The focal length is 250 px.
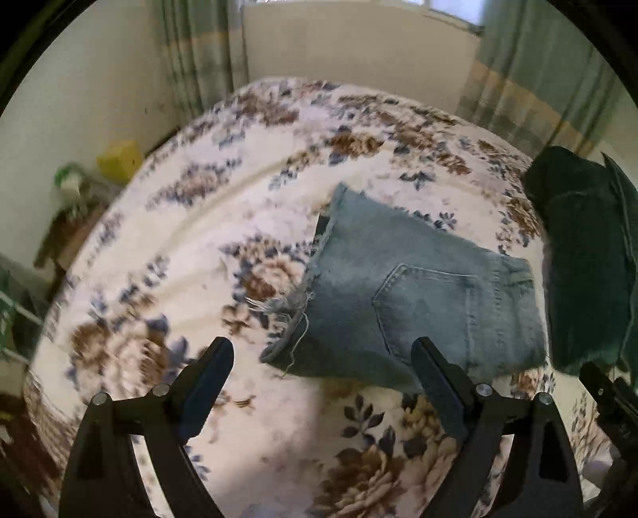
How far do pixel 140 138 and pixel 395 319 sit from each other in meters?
1.879

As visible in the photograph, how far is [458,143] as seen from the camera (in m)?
0.689

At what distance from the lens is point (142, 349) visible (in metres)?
0.324

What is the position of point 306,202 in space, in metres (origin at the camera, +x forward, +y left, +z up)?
(0.504, 0.031, 0.142)

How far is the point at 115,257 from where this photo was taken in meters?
0.415

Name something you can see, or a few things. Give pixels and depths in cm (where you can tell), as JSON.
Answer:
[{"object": "floral bed", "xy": [199, 247], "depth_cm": 43.3}, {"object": "frayed hem", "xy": [279, 307]}]

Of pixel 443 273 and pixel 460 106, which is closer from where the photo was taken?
pixel 443 273

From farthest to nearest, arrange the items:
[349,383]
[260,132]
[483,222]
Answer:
[260,132] > [483,222] > [349,383]

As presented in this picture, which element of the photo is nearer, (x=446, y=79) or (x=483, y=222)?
(x=483, y=222)

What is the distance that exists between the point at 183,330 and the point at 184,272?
113 millimetres

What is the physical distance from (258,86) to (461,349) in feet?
4.033

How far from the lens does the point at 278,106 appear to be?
29.46 inches

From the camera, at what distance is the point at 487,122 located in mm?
887

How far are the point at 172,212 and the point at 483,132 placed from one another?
4.016 ft

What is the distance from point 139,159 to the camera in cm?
99.8

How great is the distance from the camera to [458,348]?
0.727 feet

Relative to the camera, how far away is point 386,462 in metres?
0.274

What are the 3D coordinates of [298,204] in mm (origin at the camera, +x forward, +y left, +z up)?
(499, 48, 135)
